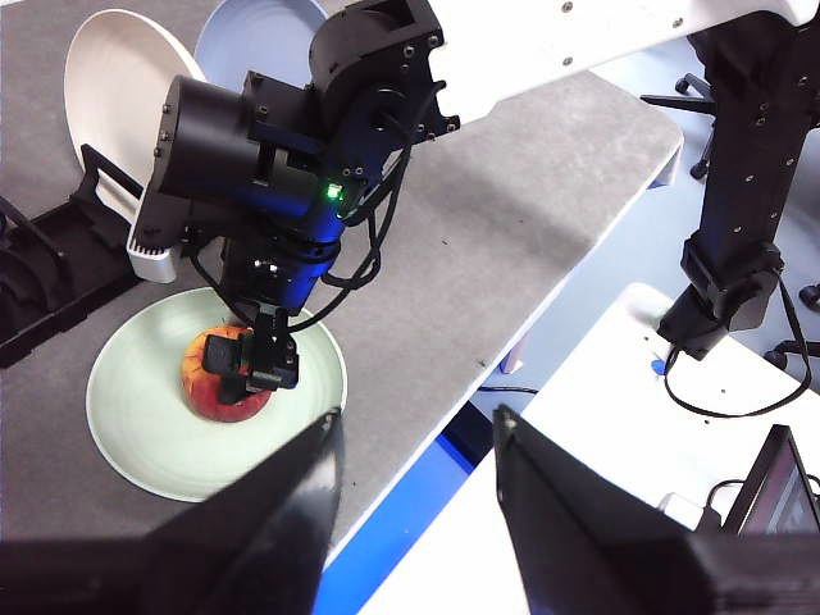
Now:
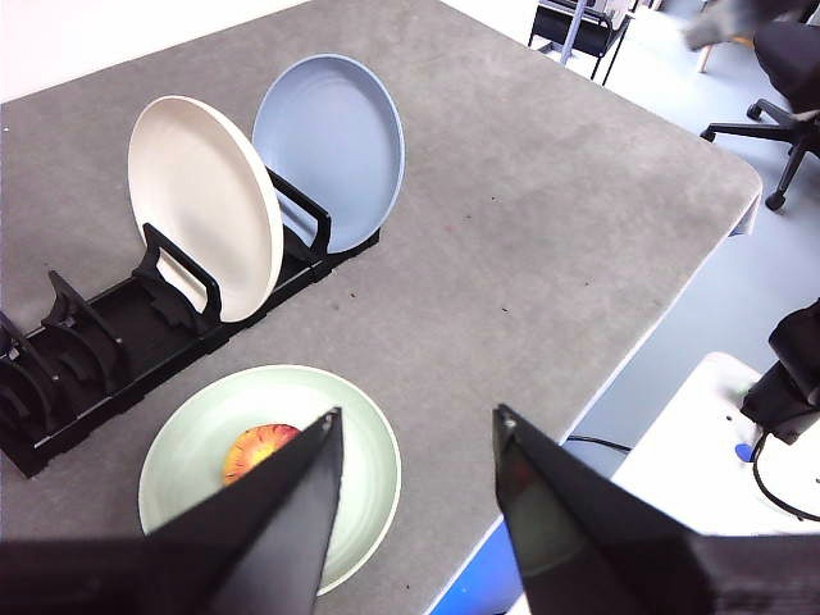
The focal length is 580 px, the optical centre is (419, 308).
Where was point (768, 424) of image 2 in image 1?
[680, 342]
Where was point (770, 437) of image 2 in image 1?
[682, 354]
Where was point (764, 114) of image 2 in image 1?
[691, 88]
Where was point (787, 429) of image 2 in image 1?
[697, 347]
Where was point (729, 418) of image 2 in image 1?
[646, 338]
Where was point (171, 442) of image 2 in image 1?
[117, 358]
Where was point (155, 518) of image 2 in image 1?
[105, 427]
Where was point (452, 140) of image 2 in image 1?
hidden
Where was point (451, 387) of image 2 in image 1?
[394, 311]
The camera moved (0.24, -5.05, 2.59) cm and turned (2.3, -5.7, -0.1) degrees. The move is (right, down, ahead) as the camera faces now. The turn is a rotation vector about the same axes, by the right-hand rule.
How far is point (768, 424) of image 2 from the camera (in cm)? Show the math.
Match in image 1: (680, 342)
Lens distortion: small
Without the rotation = (680, 342) rotated by (-2.3, 5.7, 0.1) degrees = (754, 368)
Parallax in y = 368 - 424 = -56 px
Pixels from centre = 368 - 308 = 60 px
Depth = (focal length * move down - pixels from centre * move ahead) / parallax = (580 * (-5.05) - 60 * 2.59) / (-56) = (-2929 - 155.4) / (-56) = -3084.4 / (-56) = 55.1 cm
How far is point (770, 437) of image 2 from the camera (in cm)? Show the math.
Match in image 1: (682, 354)
Lens distortion: small
Without the rotation = (682, 354) rotated by (-2.3, 5.7, 0.1) degrees = (756, 381)
Parallax in y = 381 - 437 = -56 px
Pixels from centre = 381 - 308 = 73 px
Depth = (focal length * move down - pixels from centre * move ahead) / parallax = (580 * (-5.05) - 73 * 2.59) / (-56) = (-2929 - 189.07) / (-56) = -3118.07 / (-56) = 55.7 cm
